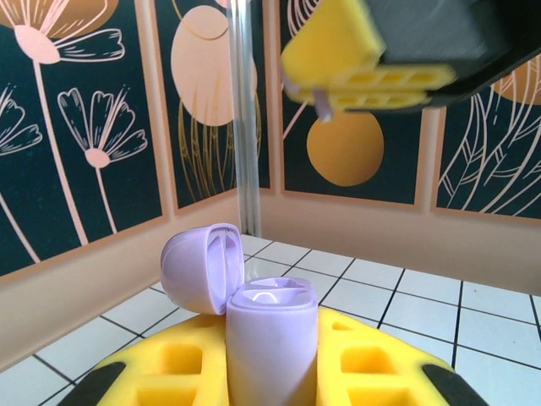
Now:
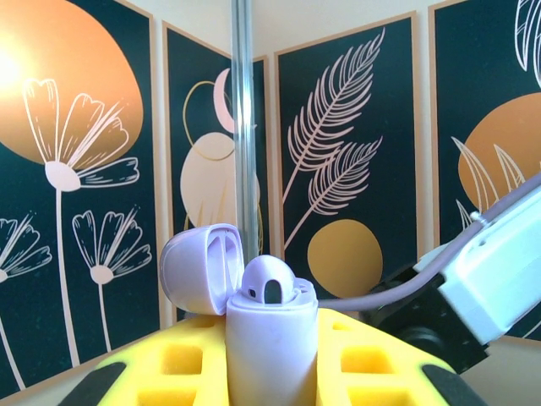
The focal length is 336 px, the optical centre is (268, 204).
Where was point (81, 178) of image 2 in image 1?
[59, 50]
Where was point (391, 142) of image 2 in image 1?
hidden
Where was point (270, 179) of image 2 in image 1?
[267, 63]
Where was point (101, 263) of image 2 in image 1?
[95, 146]
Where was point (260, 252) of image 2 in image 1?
[258, 143]
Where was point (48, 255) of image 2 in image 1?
[38, 135]
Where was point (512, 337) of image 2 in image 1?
[501, 216]
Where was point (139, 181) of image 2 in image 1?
[126, 58]
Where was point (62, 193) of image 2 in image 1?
[41, 65]
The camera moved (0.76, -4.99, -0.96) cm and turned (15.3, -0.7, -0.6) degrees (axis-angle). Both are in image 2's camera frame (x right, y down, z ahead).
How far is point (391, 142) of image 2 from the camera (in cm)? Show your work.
Match in image 1: hidden, so can't triangulate
Depth by eye ≈ 68.7 cm
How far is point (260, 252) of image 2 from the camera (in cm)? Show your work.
Match in image 1: (258, 143)
Lens distortion: small
Without the rotation = (258, 143) rotated by (-15.3, 0.7, 0.6) degrees = (262, 233)
Shift in y = 233 - 252 = -19 px
Pixels from centre = 233 - 204 = 29 px
Depth = (focal length × move down - pixels from centre × move ahead) / shift = (336 × (-4.99) - 29 × (-0.96)) / (-19) = (-1676.64 - (-27.84)) / (-19) = -1648.8 / (-19) = 86.8 cm
